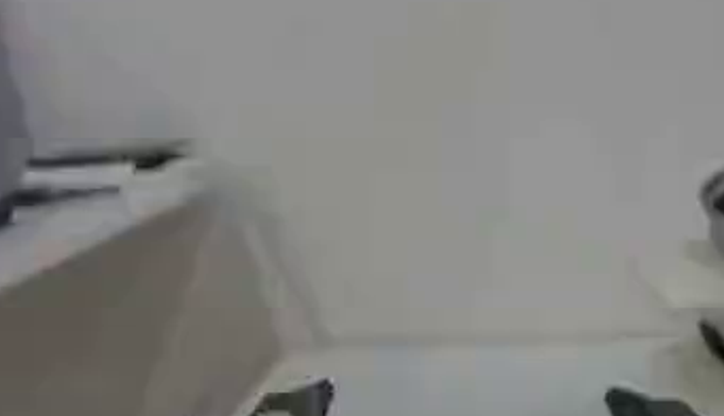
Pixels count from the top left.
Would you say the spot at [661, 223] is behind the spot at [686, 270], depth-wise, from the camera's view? Yes
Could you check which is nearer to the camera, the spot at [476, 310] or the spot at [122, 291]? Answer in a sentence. Depth-wise, of the spot at [476, 310] and the spot at [122, 291], the nearer is the spot at [476, 310].
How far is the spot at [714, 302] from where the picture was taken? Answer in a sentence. The camera sees the spot at [714, 302] at a depth of 29.7 cm.
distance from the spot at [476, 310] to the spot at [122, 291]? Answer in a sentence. The estimated distance from the spot at [122, 291] to the spot at [476, 310] is 43.0 cm.
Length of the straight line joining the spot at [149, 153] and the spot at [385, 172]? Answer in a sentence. As the crow flies, the spot at [149, 153] to the spot at [385, 172] is 24.3 cm.
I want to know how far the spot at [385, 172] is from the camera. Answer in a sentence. Along the camera's viewing axis, the spot at [385, 172] is 74.4 cm out.
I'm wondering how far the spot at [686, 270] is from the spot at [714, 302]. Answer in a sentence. The actual distance between the spot at [714, 302] and the spot at [686, 270] is close to 4.0 cm.
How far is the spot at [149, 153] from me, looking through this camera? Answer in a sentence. The estimated depth of the spot at [149, 153] from the camera is 74.9 cm.
